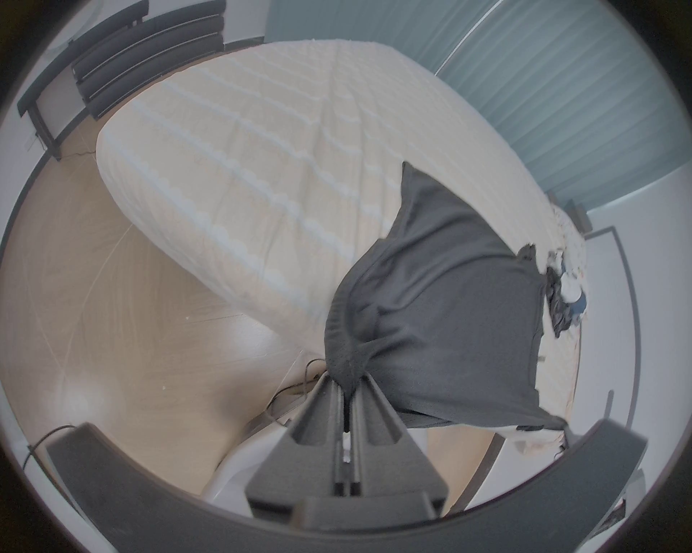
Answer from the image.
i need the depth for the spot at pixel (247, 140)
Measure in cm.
Approximately 20.8 centimeters.

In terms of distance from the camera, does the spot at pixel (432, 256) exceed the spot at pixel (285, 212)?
Yes.

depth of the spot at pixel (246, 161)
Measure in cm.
Approximately 20.1 centimeters.

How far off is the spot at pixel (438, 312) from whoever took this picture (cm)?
Approximately 23.2 centimeters.

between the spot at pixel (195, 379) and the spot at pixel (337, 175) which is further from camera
The spot at pixel (195, 379).

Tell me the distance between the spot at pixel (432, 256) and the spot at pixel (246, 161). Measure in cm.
Approximately 28.2 centimeters.

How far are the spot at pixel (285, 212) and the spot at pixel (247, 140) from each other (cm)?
Approximately 13.6 centimeters.

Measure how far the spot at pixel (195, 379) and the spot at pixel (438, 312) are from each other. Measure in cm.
Approximately 69.3 centimeters.

